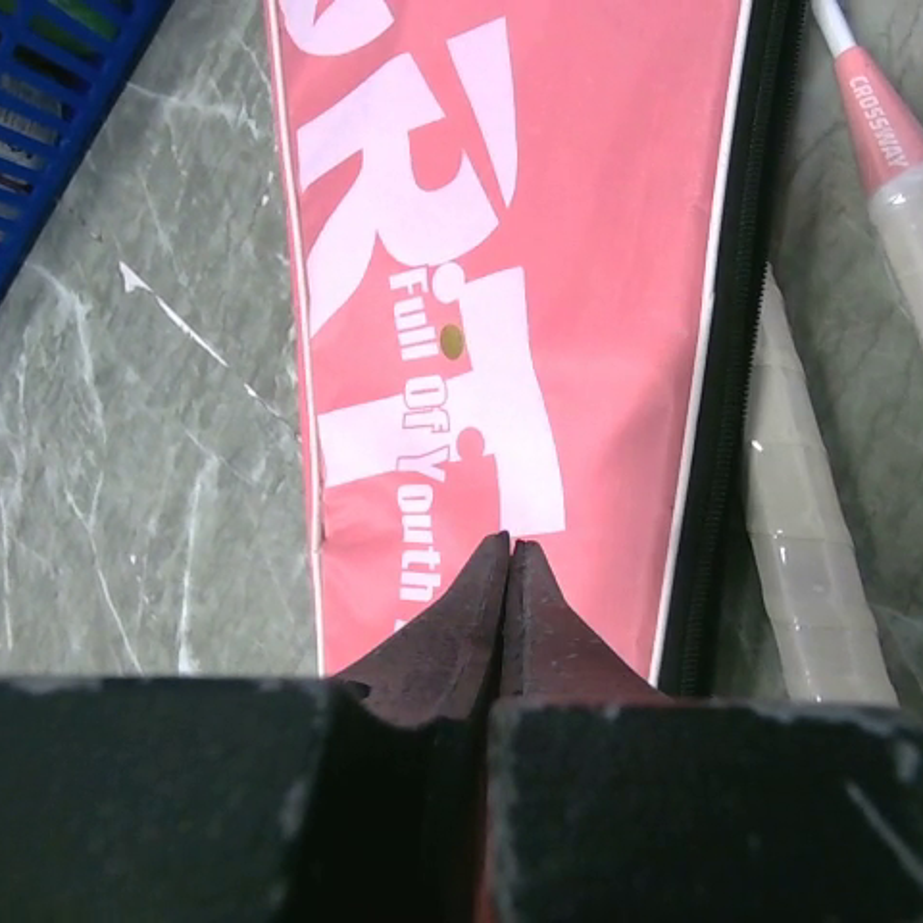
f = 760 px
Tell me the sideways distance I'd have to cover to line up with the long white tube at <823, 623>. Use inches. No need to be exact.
3 in to the right

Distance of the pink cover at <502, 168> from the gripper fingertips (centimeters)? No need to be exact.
14 cm

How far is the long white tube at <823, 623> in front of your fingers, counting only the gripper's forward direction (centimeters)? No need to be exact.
1 cm

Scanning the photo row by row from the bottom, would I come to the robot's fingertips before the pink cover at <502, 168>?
yes

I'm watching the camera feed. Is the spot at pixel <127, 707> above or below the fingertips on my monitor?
below

